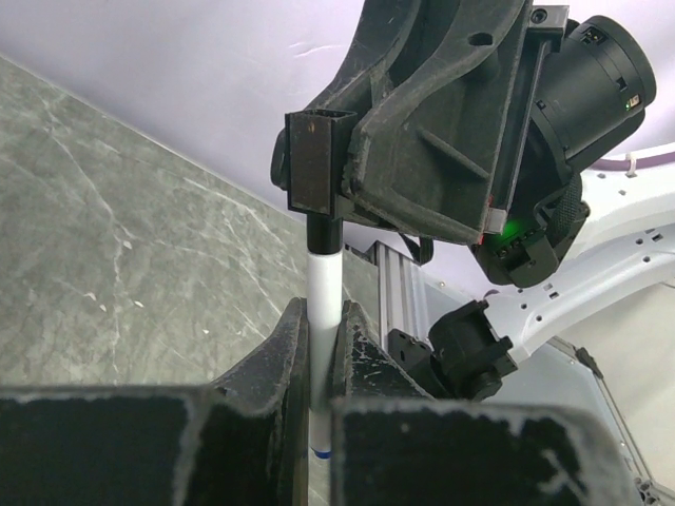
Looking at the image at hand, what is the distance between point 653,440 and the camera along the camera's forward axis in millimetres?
1371

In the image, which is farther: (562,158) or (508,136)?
(562,158)

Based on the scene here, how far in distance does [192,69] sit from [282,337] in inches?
23.68

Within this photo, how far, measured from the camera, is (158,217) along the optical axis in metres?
0.524

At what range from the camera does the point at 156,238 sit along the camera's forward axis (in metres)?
0.500

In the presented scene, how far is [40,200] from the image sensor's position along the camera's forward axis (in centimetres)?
44.9

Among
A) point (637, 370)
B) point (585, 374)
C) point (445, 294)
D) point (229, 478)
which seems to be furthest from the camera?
point (637, 370)

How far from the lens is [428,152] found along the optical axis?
134mm

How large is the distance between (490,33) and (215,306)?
40.1 centimetres

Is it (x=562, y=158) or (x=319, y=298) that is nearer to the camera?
(x=319, y=298)

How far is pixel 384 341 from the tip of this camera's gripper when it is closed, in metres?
0.464

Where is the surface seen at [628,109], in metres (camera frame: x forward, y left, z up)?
(0.231, -0.151, 0.075)

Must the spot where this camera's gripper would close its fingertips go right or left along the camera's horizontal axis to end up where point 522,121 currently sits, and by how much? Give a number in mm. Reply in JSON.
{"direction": "right", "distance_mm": 73}

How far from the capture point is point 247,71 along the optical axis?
61.2 cm

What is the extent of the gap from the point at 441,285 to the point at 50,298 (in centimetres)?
58.3

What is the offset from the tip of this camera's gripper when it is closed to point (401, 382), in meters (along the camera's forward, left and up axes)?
(-0.069, -0.013, -0.005)

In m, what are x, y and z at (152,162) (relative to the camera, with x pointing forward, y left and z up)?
(0.584, 0.235, 0.114)

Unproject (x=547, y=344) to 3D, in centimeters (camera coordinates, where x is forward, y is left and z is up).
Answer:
(88.8, -41.8, -18.1)

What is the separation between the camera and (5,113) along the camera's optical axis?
502 mm

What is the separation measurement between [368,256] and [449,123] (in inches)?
24.14

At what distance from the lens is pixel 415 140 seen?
4.88 inches

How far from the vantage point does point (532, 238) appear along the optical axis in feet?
0.898

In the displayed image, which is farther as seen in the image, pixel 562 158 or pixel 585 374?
pixel 585 374

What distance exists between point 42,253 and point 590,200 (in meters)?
0.453

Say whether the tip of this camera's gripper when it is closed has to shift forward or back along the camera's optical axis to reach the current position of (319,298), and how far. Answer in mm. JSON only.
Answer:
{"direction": "back", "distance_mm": 35}

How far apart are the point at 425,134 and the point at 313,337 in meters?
0.064

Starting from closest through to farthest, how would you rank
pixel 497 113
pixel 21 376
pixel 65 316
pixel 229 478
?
1. pixel 229 478
2. pixel 497 113
3. pixel 21 376
4. pixel 65 316
